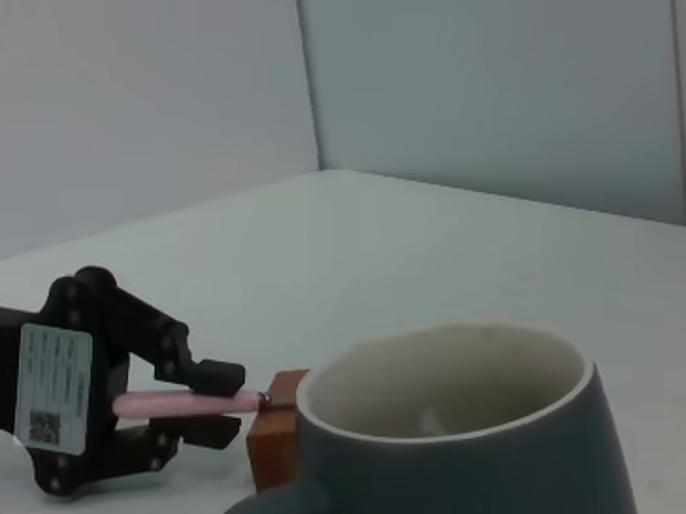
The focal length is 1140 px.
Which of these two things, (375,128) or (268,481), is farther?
(375,128)

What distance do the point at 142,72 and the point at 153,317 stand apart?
19.02 inches

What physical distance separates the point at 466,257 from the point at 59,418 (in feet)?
1.076

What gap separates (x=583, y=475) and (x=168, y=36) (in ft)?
2.288

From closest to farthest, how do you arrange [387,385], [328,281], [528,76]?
[387,385], [328,281], [528,76]

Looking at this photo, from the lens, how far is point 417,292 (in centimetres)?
65.4

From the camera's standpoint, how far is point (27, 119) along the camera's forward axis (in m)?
0.859

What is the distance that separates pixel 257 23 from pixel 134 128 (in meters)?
0.139

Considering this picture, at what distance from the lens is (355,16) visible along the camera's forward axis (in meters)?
0.917

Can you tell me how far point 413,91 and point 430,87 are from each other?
0.82 inches

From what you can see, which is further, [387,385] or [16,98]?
[16,98]

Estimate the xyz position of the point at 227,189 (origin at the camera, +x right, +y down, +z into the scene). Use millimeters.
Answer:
(-98, -58, 964)

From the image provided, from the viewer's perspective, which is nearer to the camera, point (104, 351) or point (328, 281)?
point (104, 351)

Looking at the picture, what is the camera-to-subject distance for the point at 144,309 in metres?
0.458

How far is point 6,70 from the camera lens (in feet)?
2.765

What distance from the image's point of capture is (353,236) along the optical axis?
79.5 centimetres

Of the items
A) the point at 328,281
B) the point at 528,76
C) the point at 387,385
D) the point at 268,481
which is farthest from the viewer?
the point at 528,76

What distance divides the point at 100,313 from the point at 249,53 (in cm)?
53.8

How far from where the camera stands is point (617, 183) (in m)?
0.760

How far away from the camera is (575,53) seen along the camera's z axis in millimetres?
755

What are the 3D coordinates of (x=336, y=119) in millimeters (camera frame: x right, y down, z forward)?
(-6, -118, 976)

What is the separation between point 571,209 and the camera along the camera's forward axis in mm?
781

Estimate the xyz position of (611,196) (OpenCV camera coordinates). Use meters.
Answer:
(0.179, -0.040, 0.766)
